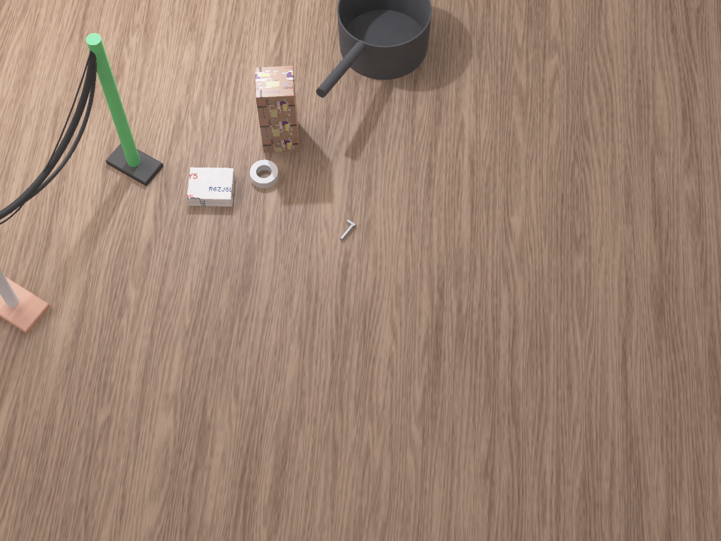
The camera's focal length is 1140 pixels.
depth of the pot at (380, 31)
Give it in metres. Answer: Approximately 2.52m.
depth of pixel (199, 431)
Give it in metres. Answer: Approximately 2.10m.
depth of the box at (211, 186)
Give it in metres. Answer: Approximately 2.31m.
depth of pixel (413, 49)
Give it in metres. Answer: Approximately 2.40m.
